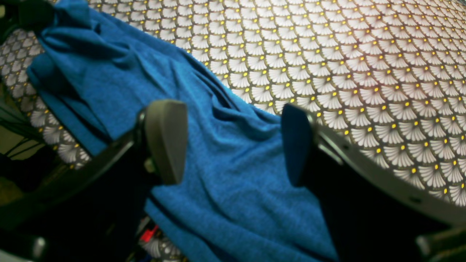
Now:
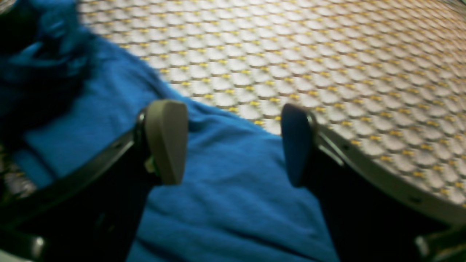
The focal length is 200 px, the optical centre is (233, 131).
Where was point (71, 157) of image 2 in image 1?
hidden
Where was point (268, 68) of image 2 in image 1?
[326, 64]
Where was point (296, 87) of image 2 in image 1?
[359, 83]
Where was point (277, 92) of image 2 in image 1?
[338, 87]
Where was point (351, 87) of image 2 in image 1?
[418, 86]
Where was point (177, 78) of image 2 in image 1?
[235, 69]
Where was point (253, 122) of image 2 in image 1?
hidden
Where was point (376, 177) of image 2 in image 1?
on the gripper
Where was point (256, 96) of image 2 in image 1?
[314, 91]
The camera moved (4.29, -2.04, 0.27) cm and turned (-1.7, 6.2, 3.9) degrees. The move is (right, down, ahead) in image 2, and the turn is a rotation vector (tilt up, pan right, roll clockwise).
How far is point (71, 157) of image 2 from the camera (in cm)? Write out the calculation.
Match in image 1: hidden, so can't triangulate
Depth ≈ 21.7 cm
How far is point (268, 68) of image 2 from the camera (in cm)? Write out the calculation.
Match in image 1: (326, 64)
Lens distortion: small
Without the rotation = (326, 64) rotated by (1.7, -6.2, -3.9) degrees = (297, 55)
Shift in x = 297 - 268 = 29 px
Pixels from centre = 297 - 233 = 64 px
Depth = (focal length × move right - pixels from centre × move ahead) / shift = (200 × 4.29 - 64 × 0.27) / 29 = (858 - 17.28) / 29 = 840.72 / 29 = 29.0 cm
